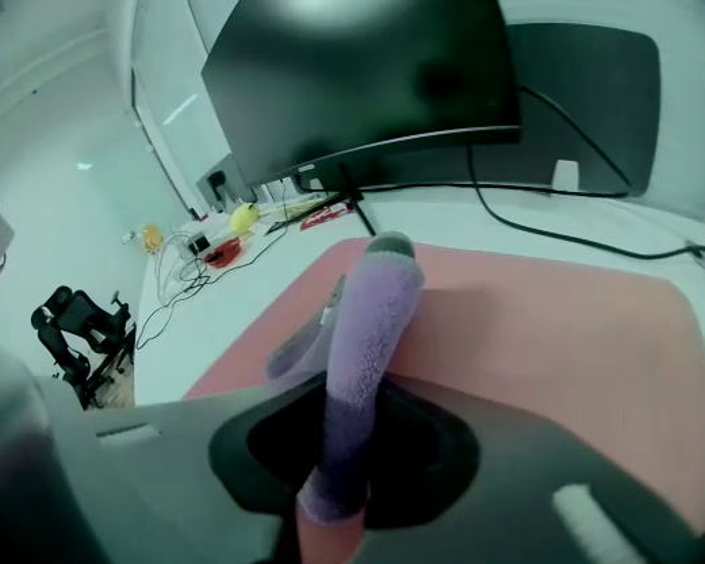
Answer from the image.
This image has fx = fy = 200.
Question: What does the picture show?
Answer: A gripper holds a fuzzy purple item that looks like a sock over a pink mat on a white desk, with a black monitor, cables and small items behind it and a black office chair off to the left.

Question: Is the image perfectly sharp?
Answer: No, it looks rather soft and a bit blurry, with a greenish tint.

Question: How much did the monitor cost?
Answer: The photo can't show what the monitor cost.

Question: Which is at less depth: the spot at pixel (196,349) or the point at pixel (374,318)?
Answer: point at pixel (374,318)

